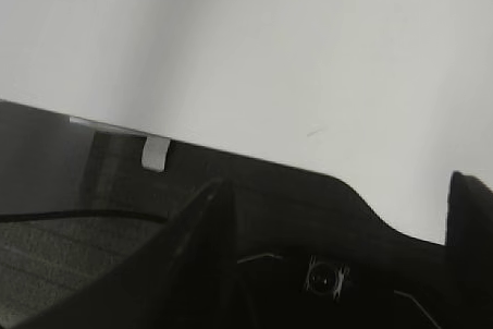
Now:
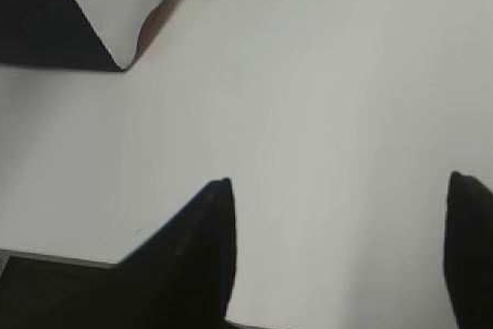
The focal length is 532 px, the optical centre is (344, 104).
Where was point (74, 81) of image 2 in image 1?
out of view
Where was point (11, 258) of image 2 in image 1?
[198, 151]
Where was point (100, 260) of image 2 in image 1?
[275, 160]
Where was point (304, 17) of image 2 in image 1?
out of view
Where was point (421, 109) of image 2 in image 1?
out of view
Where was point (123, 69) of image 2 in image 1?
out of view
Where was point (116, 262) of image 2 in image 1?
[289, 163]
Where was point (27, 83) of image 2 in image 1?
out of view
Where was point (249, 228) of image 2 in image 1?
[415, 141]
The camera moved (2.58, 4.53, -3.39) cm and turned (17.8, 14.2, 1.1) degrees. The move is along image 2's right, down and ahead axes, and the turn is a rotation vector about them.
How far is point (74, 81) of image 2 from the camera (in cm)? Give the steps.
In image 1: out of view, so can't triangulate
Depth by eye ≈ 42.2 cm
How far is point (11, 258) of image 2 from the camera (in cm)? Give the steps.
In image 1: (198, 151)
Lens distortion: small
Without the rotation = (198, 151) rotated by (-17.8, -14.2, -1.1) degrees = (23, 350)
Disparity in y = 350 − 258 = 92 px
Pixels from centre = 350 − 104 = 246 px
Depth = (focal length × move down − pixels from centre × move ahead) ÷ disparity = (532 × 4.53 − 246 × (-3.39)) ÷ 92 = (2409.96 − (-833.94)) ÷ 92 = 3243.9 ÷ 92 = 35.3 cm
